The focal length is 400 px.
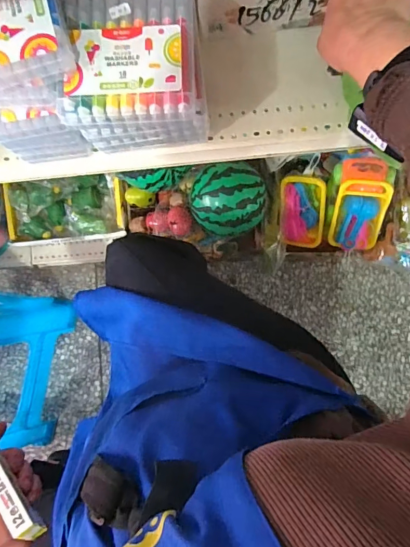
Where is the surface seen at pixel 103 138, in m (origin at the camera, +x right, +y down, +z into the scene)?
(-0.118, -0.157, 0.463)

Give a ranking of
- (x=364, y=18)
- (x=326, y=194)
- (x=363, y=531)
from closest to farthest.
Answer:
1. (x=363, y=531)
2. (x=364, y=18)
3. (x=326, y=194)

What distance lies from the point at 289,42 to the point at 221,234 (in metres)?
0.351

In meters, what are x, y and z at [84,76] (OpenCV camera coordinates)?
(-0.122, -0.201, 0.406)

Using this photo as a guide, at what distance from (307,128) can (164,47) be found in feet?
0.687

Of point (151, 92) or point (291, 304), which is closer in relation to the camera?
point (151, 92)

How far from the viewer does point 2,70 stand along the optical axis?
38.4 centimetres

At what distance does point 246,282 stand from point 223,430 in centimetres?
78.0

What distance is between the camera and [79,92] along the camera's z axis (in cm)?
40.7

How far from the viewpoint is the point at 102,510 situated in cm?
28.9

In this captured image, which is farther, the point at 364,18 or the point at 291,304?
the point at 291,304

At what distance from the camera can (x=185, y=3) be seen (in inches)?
16.62

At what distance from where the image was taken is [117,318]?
0.592 m

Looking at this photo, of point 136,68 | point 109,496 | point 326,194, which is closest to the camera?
point 109,496

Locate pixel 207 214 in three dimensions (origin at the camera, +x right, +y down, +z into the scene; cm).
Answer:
(0.4, -11.3, 77.2)

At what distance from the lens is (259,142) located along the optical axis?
52.5 cm

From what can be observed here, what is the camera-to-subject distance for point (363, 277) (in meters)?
1.074

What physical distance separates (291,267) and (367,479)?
0.928 metres

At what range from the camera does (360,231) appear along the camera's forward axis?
79.5cm

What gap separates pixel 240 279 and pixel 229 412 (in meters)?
0.755

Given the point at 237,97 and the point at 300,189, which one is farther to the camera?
the point at 300,189

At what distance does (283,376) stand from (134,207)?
629mm

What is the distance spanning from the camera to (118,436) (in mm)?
358
